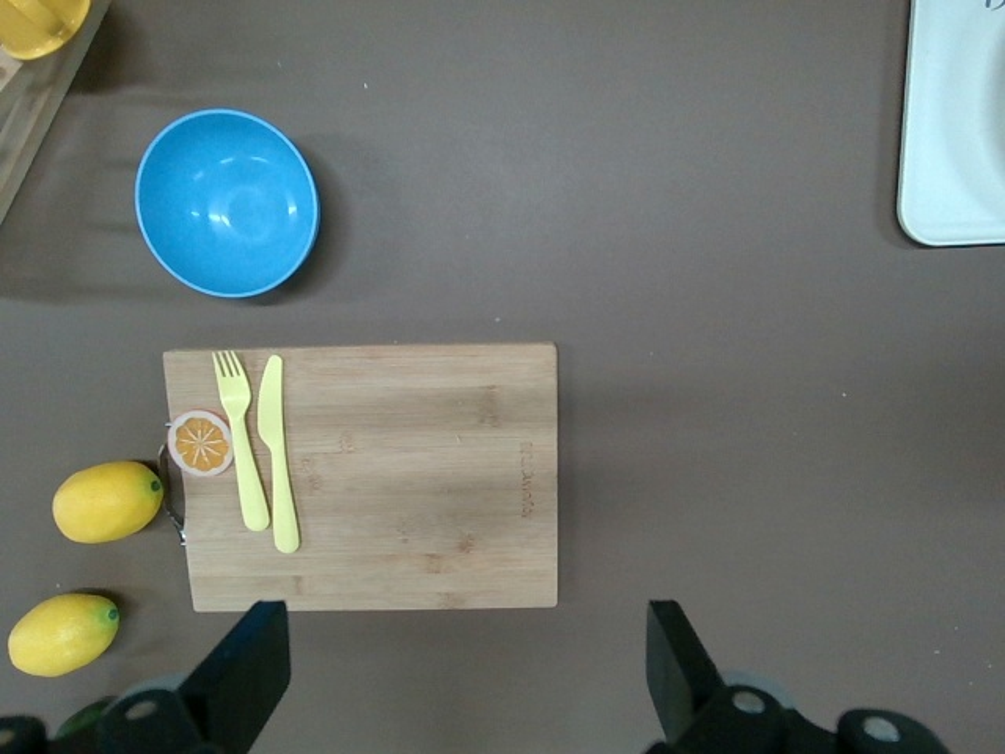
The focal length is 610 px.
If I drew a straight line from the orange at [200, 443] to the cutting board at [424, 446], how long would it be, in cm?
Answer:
19.1 cm
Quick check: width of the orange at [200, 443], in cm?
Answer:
5.5 cm
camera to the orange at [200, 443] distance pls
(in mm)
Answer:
515 mm
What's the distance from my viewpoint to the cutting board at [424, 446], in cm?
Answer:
52.1 cm
